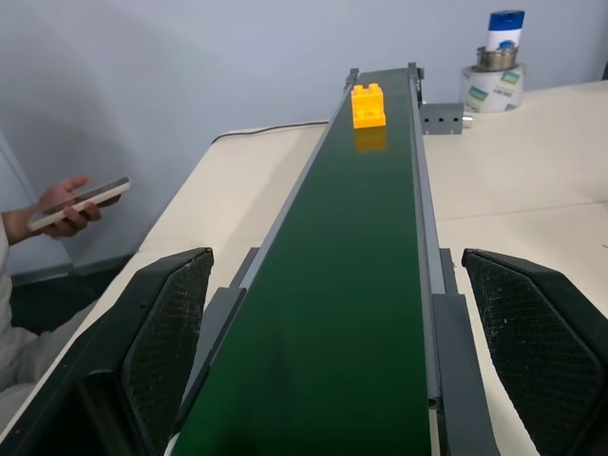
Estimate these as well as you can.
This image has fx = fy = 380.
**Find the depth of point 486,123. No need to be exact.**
53 cm.

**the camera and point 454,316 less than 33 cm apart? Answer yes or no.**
Yes.

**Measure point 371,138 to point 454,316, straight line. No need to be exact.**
21 cm.

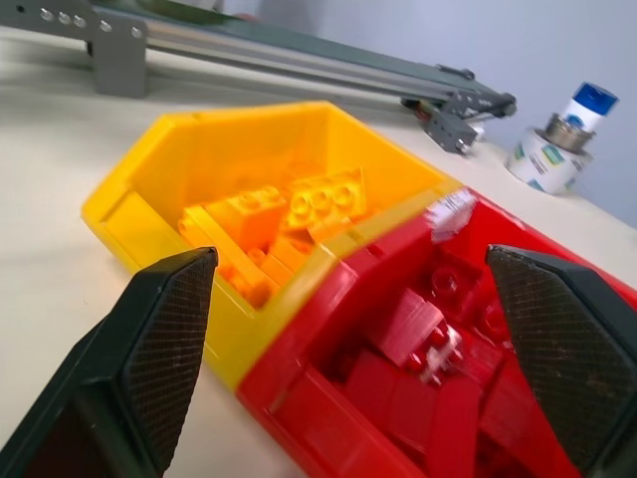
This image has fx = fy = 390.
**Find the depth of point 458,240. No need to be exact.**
24 cm.

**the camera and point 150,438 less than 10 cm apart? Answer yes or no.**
Yes.

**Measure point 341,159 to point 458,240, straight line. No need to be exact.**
10 cm.

